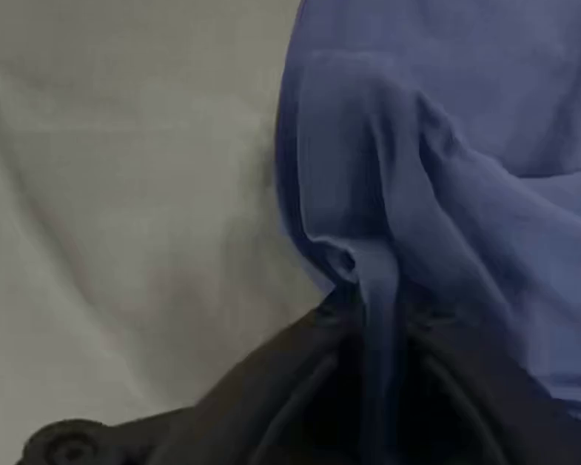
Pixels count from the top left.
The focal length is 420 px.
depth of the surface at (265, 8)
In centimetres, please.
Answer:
From where the picture was taken, the surface at (265, 8) is about 16.8 cm away.
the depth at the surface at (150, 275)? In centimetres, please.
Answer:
Along the camera's viewing axis, the surface at (150, 275) is 13.8 cm out.
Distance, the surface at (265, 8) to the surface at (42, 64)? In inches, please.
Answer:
The estimated distance from the surface at (42, 64) to the surface at (265, 8) is 4.6 in.
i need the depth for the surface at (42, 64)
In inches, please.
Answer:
The camera sees the surface at (42, 64) at a depth of 7.0 in.
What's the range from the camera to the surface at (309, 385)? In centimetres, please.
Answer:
Relative to the camera, the surface at (309, 385) sits at a depth of 7.8 cm.
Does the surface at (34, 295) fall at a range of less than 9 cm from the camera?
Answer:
no
